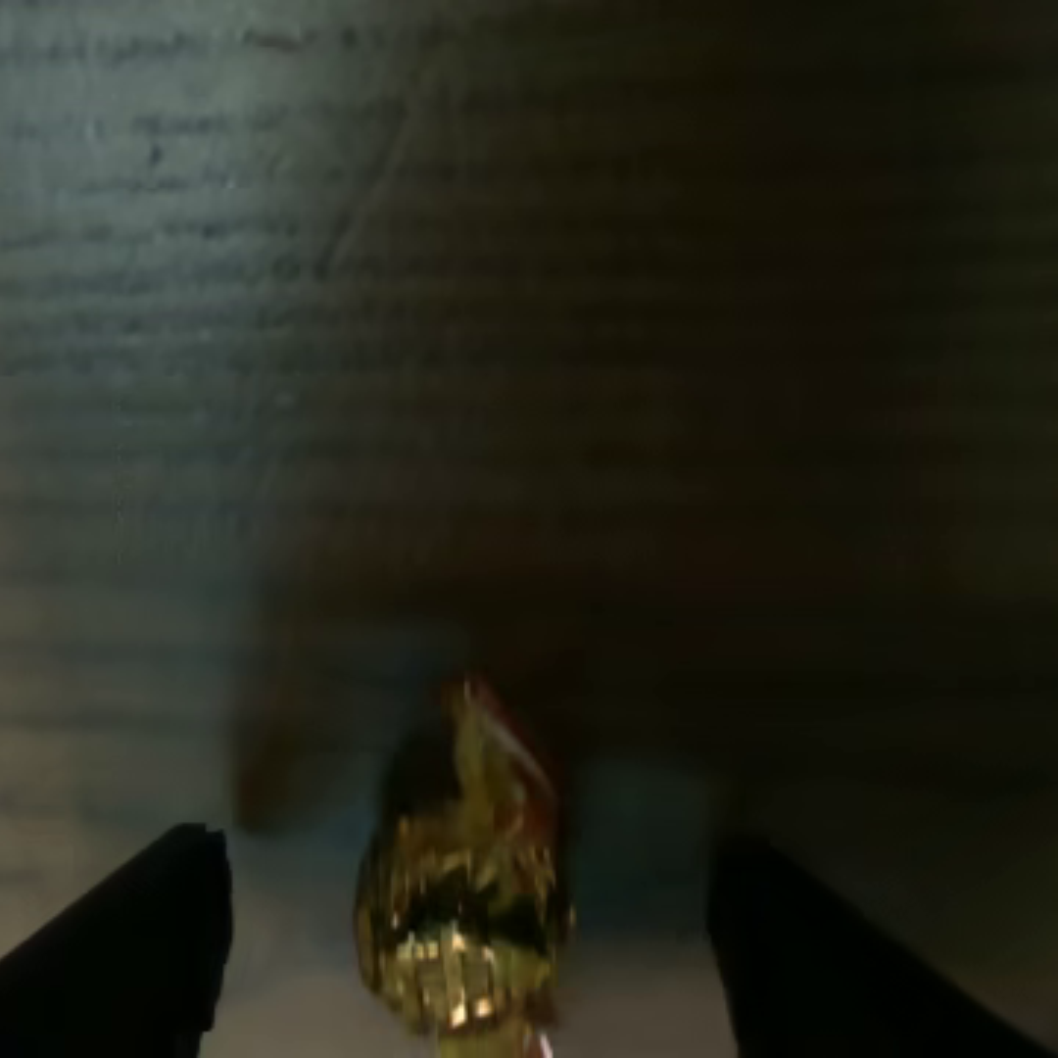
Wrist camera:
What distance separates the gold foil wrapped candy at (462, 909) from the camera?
3.3 in.
